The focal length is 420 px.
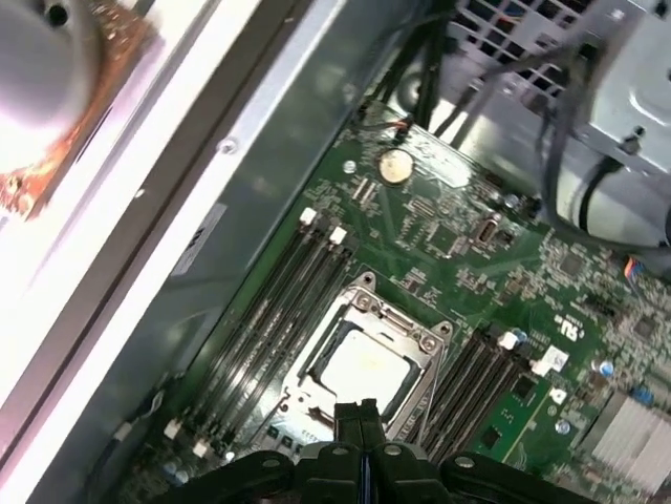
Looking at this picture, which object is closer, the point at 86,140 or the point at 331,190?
the point at 331,190

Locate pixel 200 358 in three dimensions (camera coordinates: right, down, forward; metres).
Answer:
(-0.081, 0.063, 0.254)

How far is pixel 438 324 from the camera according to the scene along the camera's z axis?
25.2 cm

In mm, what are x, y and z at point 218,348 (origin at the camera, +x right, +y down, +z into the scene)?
(-70, 56, 255)

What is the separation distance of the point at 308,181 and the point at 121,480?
0.22m

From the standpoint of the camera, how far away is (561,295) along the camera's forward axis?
0.826ft

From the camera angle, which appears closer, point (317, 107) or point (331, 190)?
point (317, 107)

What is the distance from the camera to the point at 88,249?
0.922 ft

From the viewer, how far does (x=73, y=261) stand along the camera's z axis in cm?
28.1

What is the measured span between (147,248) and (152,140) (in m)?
0.21

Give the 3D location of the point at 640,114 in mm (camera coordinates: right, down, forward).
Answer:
(127, -59, 171)

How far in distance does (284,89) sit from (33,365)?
9.6 cm

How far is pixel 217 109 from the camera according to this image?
0.10 m

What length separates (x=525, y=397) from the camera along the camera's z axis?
9.00 inches

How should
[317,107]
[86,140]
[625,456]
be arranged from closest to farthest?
[317,107]
[625,456]
[86,140]

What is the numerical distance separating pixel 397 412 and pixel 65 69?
0.951ft

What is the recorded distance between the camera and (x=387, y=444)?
115 mm

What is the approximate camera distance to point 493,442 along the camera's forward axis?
0.757ft

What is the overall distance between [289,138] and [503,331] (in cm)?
16.6

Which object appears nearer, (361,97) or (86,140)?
(361,97)

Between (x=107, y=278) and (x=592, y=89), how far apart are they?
19.7cm

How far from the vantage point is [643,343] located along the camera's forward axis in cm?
25.0

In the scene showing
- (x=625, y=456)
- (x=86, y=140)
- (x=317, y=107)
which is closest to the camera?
(x=317, y=107)
